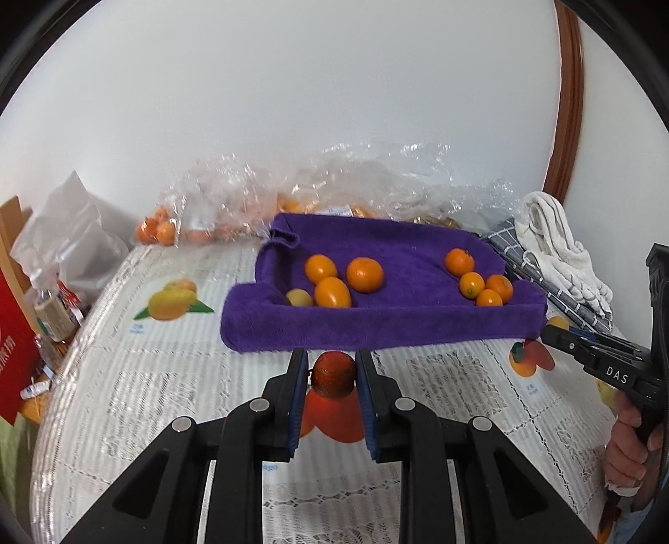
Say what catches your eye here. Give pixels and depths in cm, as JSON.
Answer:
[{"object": "small dark red-orange fruit", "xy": [333, 374], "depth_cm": 10.7}, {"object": "tablecloth", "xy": [167, 377], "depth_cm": 16.3}, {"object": "small yellowish fruit", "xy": [299, 297], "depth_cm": 22.3}, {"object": "purple towel", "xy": [376, 326], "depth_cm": 20.4}]

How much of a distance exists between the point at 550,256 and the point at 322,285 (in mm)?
418

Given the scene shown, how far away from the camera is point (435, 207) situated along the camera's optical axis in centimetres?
40.0

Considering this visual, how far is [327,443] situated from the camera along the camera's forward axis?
14.4cm

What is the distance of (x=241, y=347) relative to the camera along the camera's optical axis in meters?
0.193

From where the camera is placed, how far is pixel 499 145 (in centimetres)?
43.4

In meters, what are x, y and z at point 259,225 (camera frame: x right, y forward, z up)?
(-0.093, 0.321, 0.082)

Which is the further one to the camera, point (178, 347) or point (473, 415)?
point (178, 347)

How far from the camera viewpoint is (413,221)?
39.6 centimetres

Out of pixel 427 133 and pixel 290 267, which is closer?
pixel 290 267

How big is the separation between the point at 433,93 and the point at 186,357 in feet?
1.845

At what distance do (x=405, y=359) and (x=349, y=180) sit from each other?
0.304 metres

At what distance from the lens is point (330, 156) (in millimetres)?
398

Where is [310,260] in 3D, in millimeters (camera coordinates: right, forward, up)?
(-22, 268, 30)

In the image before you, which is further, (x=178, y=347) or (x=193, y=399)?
(x=178, y=347)

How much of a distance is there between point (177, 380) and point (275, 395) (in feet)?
0.435

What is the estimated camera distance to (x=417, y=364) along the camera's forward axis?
0.206 meters

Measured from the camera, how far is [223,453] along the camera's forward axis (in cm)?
5.1
